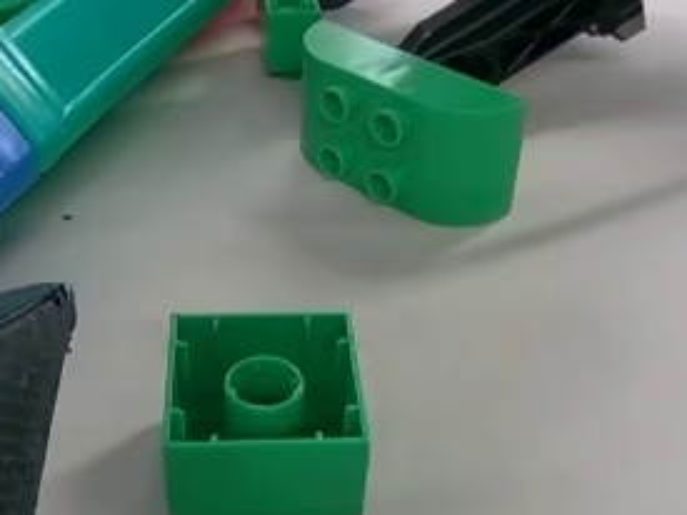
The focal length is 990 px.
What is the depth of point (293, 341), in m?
0.169
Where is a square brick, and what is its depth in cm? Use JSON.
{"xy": [268, 418], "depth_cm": 15.4}
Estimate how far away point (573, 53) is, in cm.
31.5
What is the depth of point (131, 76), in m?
0.232
